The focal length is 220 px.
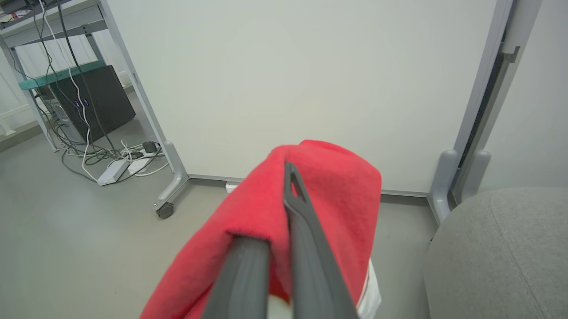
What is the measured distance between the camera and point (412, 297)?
0.510 metres

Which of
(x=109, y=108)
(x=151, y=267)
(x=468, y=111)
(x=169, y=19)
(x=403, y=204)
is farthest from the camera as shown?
(x=109, y=108)

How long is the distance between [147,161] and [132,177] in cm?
11.4

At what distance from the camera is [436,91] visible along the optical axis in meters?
0.509

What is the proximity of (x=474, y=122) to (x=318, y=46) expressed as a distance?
0.438 meters

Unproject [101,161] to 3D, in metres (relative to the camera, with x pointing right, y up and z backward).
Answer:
(-1.086, -0.020, -1.277)

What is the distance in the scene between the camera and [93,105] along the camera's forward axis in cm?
149.3

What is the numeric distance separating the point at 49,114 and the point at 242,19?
5.550 ft

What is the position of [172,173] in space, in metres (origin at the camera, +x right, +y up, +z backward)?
(-0.551, -0.077, -1.087)

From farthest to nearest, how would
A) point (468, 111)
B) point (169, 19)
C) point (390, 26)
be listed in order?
point (169, 19) > point (468, 111) > point (390, 26)

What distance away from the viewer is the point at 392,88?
532 millimetres

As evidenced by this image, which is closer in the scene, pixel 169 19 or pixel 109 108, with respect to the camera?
pixel 169 19

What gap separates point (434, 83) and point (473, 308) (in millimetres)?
455

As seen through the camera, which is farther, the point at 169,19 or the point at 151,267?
the point at 151,267

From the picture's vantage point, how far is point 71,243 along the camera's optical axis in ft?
2.558

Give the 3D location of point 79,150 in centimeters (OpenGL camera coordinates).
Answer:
(-139.0, 5.4, -144.3)

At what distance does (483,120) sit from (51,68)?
84.40 inches

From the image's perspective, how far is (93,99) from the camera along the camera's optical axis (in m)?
1.492

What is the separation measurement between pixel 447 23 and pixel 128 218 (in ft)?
3.837

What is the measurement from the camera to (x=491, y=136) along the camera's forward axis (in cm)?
53.3

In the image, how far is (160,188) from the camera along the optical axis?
0.990m

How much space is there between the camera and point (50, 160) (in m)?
1.392

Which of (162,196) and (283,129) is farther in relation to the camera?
(162,196)
